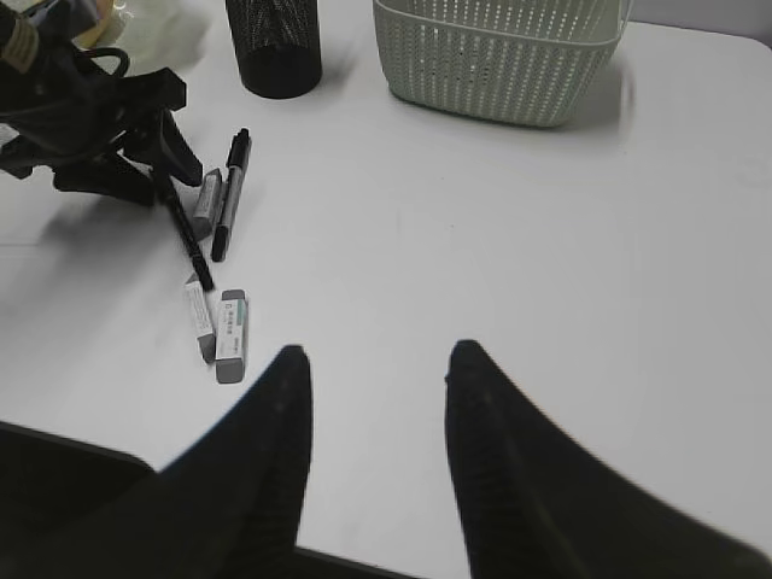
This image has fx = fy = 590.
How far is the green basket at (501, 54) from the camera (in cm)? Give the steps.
Physical size ≈ 17.7 cm
Opposite edges: (381, 63), (607, 63)
Apparent size = 607 - 381 = 226 px
Depth = focal length * physical size / apparent size = 590 * 17.7 / 226 = 46.2 cm
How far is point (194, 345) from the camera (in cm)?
36.5
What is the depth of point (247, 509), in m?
0.067
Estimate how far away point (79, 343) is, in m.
0.365
